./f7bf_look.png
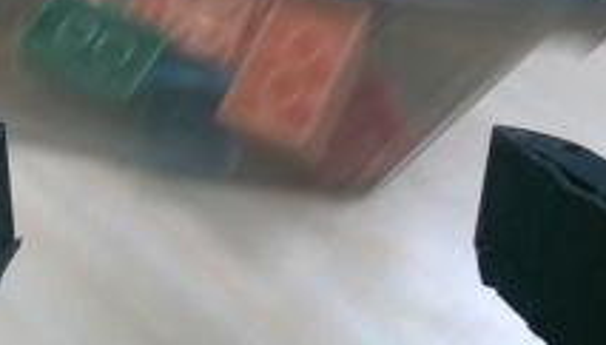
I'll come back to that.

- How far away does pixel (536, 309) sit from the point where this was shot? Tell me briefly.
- Looks like 9.2 centimetres.
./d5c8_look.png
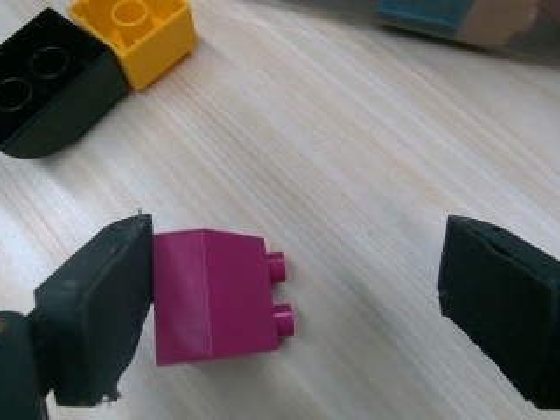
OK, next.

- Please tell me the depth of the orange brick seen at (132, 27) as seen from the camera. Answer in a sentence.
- The depth is 13.0 centimetres.
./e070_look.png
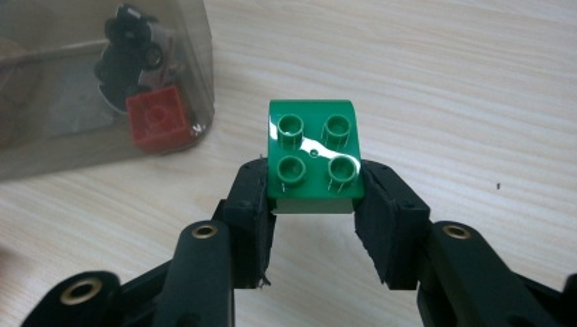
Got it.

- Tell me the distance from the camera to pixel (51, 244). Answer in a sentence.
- It's roughly 17.3 centimetres from the lens.
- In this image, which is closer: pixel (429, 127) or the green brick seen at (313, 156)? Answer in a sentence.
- The nearer one is the green brick seen at (313, 156).
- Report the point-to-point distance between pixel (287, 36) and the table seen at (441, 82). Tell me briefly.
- About 12.6 centimetres apart.
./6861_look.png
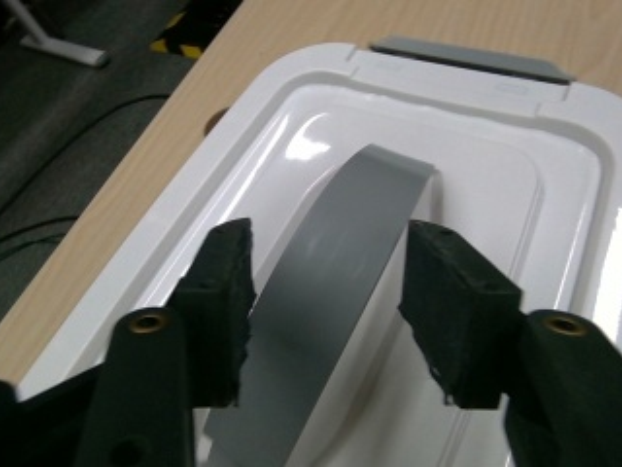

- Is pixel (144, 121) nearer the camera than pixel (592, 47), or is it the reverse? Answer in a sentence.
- The closer one is pixel (592, 47).
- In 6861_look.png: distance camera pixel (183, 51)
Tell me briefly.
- 155.6 centimetres or so.
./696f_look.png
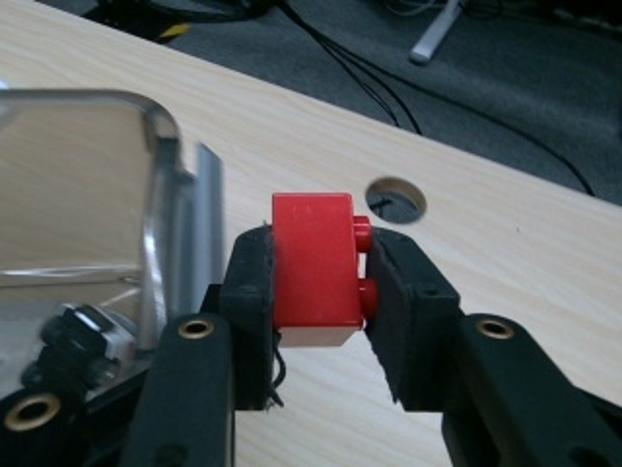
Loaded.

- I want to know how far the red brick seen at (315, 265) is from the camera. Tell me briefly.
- Estimated at 9.8 centimetres.
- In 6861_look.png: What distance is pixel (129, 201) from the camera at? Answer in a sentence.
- That's 36.3 centimetres.
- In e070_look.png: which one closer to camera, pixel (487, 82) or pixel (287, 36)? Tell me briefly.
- Going with pixel (487, 82).
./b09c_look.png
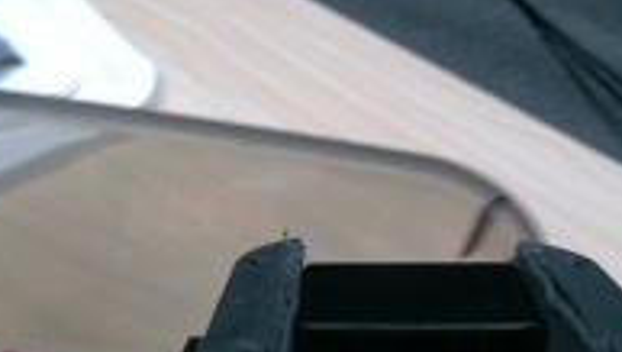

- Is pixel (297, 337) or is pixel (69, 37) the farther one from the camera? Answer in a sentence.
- The farther one is pixel (69, 37).
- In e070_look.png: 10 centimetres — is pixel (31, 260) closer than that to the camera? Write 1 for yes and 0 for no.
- 0
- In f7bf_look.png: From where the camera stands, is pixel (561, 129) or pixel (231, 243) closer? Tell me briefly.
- Pixel (231, 243), by the look of it.
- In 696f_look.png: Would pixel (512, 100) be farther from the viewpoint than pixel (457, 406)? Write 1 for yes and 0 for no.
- 1
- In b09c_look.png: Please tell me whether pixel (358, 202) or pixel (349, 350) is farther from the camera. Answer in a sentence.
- Pixel (358, 202) is further.
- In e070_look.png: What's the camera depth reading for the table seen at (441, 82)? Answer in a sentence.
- I'd estimate 21.3 centimetres.
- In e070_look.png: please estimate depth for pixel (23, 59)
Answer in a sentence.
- That's 24.9 centimetres.
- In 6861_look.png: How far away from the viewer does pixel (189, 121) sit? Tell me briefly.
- Estimated at 39.8 centimetres.
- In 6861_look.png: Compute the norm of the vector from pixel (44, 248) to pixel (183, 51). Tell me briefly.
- roughly 86.2 centimetres
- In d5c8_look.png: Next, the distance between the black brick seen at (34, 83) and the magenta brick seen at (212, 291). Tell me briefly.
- approx 9.4 centimetres
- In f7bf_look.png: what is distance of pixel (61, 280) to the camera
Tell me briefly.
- Around 20.3 centimetres.
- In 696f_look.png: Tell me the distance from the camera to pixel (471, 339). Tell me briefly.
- Looks like 6.9 centimetres.
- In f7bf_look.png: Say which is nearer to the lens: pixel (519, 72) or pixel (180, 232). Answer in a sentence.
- I'd say pixel (180, 232).
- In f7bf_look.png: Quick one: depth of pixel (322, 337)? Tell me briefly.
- About 21.5 centimetres.
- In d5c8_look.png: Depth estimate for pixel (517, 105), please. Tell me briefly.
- Around 15.2 centimetres.
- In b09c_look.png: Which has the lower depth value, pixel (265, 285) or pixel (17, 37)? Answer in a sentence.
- Pixel (265, 285) is in front.
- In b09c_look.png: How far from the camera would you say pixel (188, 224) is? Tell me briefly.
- Somewhere near 35.6 centimetres.
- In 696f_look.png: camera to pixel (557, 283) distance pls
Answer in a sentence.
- Its depth is about 31.7 centimetres.
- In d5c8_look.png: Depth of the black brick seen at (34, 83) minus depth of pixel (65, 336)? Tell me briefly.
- Estimated 6.2 centimetres.
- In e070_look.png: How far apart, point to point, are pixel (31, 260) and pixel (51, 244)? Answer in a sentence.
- It's about 1.2 centimetres.
